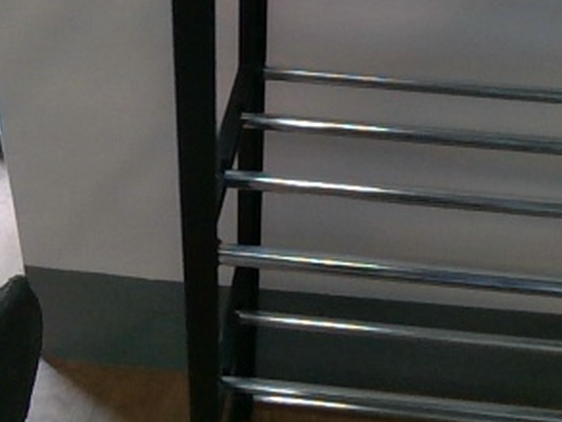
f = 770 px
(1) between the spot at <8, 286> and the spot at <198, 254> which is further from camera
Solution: spot at <198, 254>
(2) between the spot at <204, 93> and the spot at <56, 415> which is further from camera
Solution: spot at <56, 415>
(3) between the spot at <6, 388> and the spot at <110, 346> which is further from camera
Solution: spot at <110, 346>
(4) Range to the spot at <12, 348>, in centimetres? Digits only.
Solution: 9.2
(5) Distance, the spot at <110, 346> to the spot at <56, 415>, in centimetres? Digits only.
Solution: 7.6
